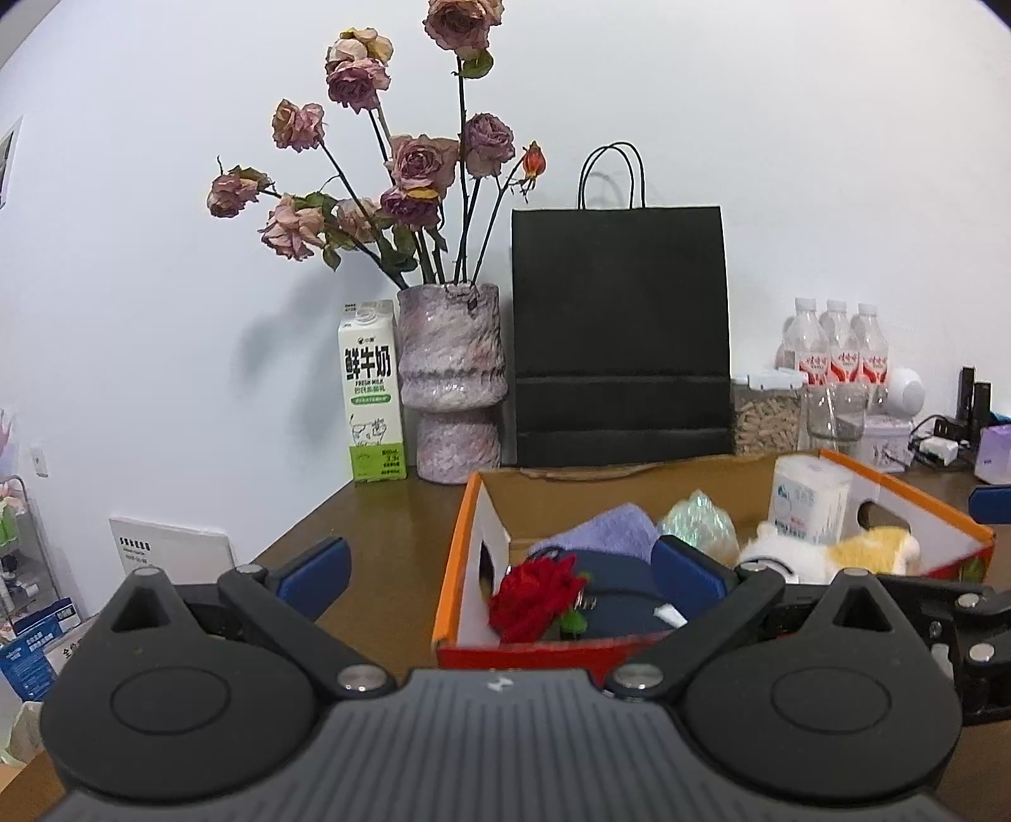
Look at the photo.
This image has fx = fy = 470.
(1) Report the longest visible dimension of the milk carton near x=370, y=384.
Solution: Roughly 23.2 centimetres at its longest.
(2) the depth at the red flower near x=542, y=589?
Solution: About 22.4 centimetres from the camera.
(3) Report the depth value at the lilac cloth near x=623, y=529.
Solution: The depth is 35.1 centimetres.
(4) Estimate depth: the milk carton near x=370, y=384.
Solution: Maybe 58.3 centimetres.
